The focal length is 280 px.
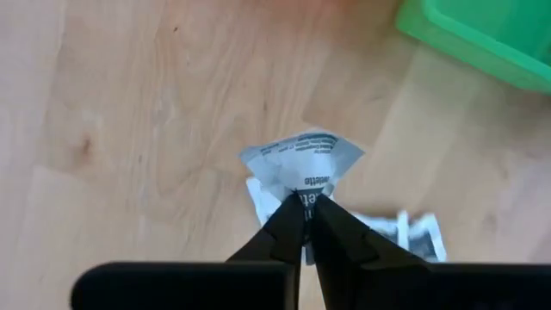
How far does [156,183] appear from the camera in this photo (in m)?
0.171

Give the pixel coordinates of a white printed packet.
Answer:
(300, 155)

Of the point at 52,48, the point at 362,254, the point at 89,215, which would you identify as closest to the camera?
the point at 362,254

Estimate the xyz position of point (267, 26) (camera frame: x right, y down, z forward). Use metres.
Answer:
(-0.006, -0.073, 0.157)

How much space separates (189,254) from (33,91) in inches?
5.21

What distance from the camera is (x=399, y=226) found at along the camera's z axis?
0.182 meters

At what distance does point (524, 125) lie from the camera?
17.7 centimetres

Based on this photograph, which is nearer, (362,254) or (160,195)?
(362,254)

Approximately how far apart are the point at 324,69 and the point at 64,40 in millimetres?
146

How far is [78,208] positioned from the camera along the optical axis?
0.172 metres

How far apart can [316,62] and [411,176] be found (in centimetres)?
9.5

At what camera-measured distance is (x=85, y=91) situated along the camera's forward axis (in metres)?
0.158

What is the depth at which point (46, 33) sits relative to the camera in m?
0.151

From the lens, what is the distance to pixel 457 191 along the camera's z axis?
0.603 ft

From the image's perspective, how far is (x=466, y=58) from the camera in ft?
0.494

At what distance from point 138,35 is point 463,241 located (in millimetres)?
245

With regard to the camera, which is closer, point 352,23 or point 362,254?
point 362,254

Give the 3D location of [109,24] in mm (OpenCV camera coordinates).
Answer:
(-93, -73, 152)
